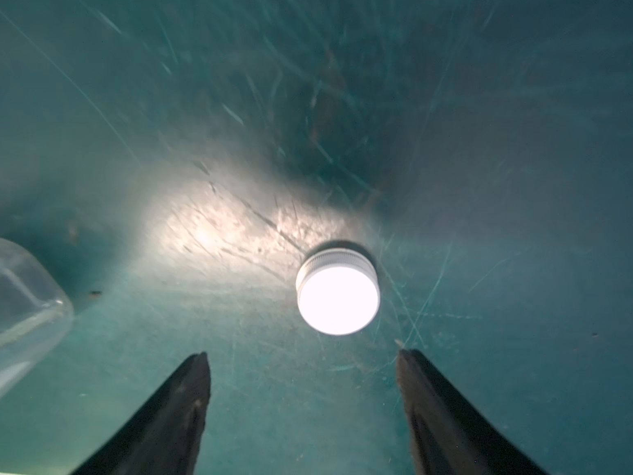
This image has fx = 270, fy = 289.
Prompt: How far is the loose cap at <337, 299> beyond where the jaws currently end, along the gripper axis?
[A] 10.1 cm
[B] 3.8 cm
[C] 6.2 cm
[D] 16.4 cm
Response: B

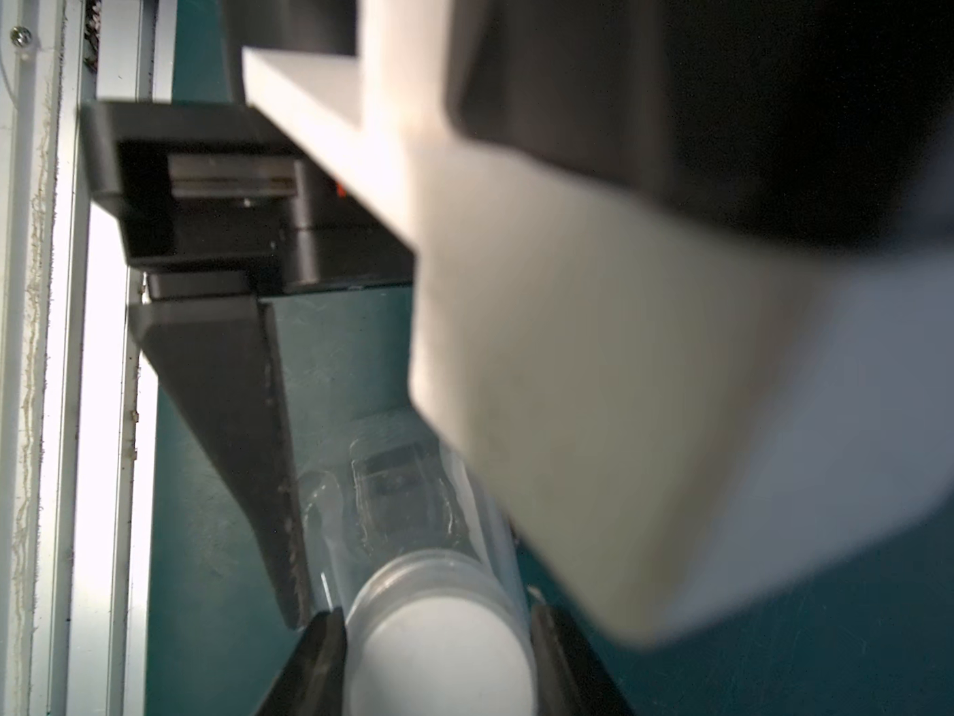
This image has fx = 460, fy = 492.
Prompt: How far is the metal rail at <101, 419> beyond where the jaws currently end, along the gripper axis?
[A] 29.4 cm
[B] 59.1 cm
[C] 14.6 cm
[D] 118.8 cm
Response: C

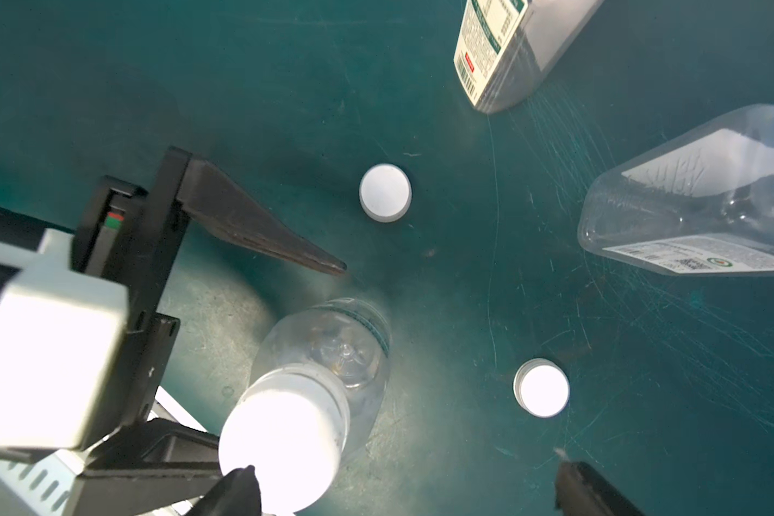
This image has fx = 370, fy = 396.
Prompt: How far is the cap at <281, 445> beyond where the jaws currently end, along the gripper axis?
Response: 1.4 cm

